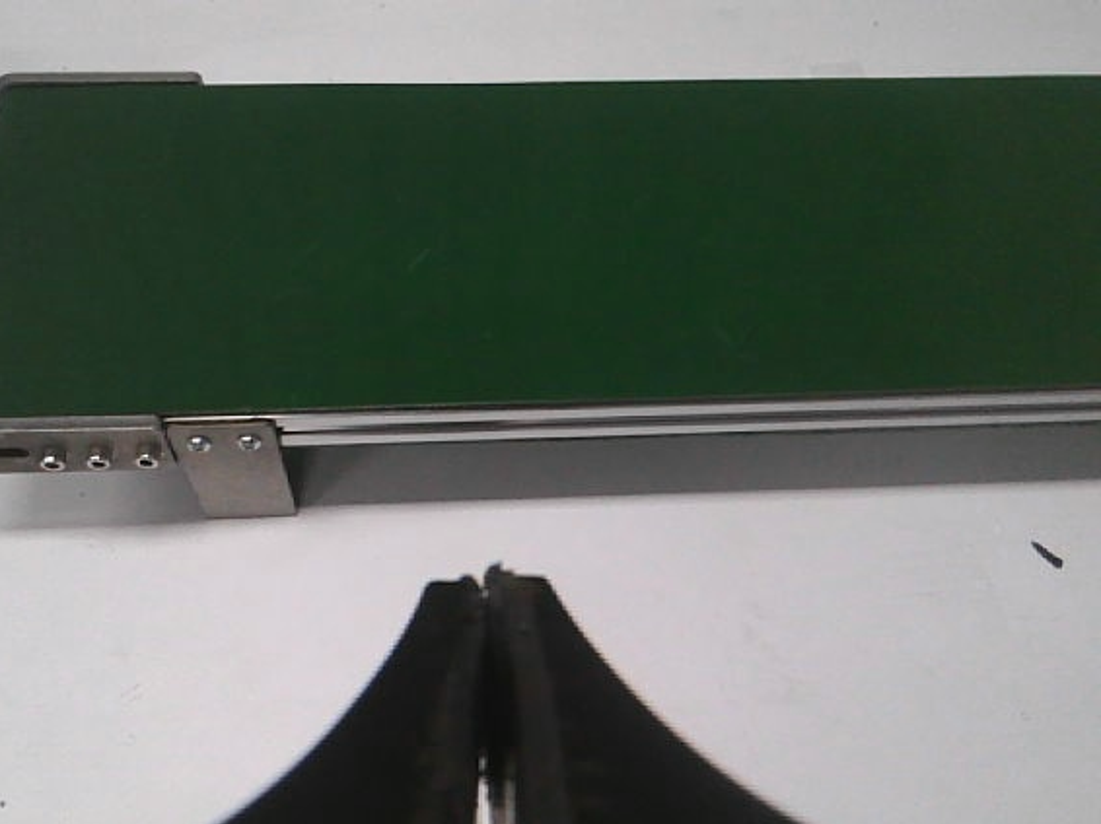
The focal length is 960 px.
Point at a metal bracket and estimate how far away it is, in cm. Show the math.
Position in the image: (230, 461)
Edge pixels: (181, 468), (284, 468)
Size in the image = 284 - 181 = 103 px
Actual size ~ 3.4 cm
Distance from the camera = focal length * actual size / size in the image = 960 * 3.4 / 103 = 31.7 cm
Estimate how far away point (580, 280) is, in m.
0.34
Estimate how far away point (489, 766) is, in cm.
10.3
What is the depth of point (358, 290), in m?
0.33
